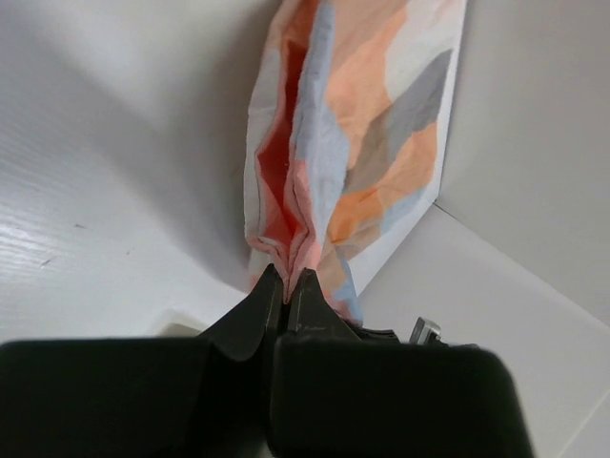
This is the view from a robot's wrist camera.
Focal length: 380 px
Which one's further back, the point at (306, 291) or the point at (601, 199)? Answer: The point at (601, 199).
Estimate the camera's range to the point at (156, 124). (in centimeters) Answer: About 20.7 cm.
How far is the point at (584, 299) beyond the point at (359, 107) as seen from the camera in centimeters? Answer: About 48.9 cm.
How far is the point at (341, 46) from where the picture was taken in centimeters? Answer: About 25.7 cm.
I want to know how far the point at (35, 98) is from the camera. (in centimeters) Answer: About 15.6 cm.
